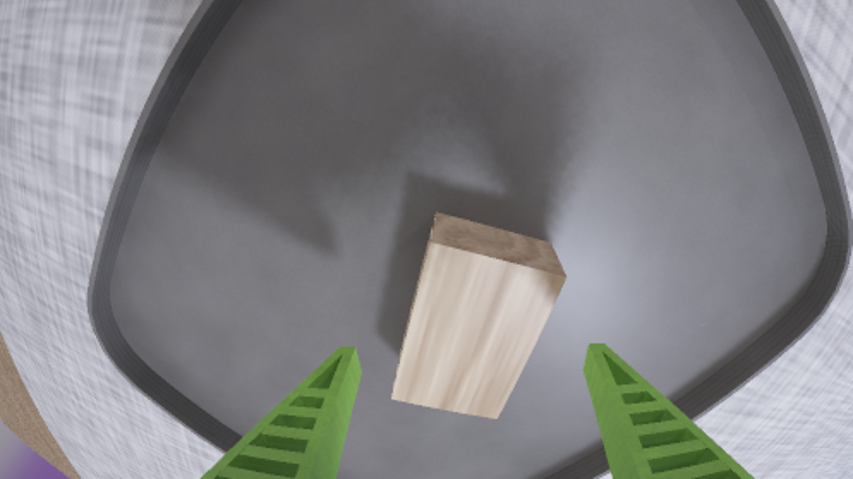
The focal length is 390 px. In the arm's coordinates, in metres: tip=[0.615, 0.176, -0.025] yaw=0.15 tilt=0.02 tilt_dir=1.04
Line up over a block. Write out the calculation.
Block: at (474, 316)
Spot straight below the gripper: (471, 332)
Error right in the picture ~ 0.002 m
Error up in the picture ~ 0.006 m
Picture right, in the arm's axes = (cos(yaw), sin(yaw)) = (cos(0.15), sin(0.15)) = (0.989, 0.149)
Picture up, in the arm's axes = (-sin(yaw), cos(yaw)) = (-0.149, 0.989)
Move = error right * picture right + error up * picture up = 0.002 * (0.989, 0.149) + 0.006 * (-0.149, 0.989) = (0.001, 0.006) m
New position = tip + move = (0.615, 0.176) + (0.001, 0.006) = (0.616, 0.182) m
Length of the move = sqrt(0.001**2 + 0.006**2) = 0.006 m
Lined up to begin with (within 0.02 m)? 0.006 < 0.02, so yes
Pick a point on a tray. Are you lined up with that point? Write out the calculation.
Tray: at (484, 105)
Spot straight below the gripper: (471, 332)
Error right in the picture ~ 0.005 m
Error up in the picture ~ 0.061 m
Picture right, in the arm's axes = (cos(yaw), sin(yaw)) = (cos(0.15), sin(0.15)) = (0.989, 0.149)
Picture up, in the arm's axes = (-sin(yaw), cos(yaw)) = (-0.149, 0.989)
Move = error right * picture right + error up * picture up = 0.005 * (0.989, 0.149) + 0.061 * (-0.149, 0.989) = (-0.004, 0.061) m
New position = tip + move = (0.615, 0.176) + (-0.004, 0.061) = (0.611, 0.237) m
Length of the move = sqrt((-0.004)**2 + 0.061**2) = 0.061 m
Lined up (within 0.02 m)? 0.061 >= 0.02, so no
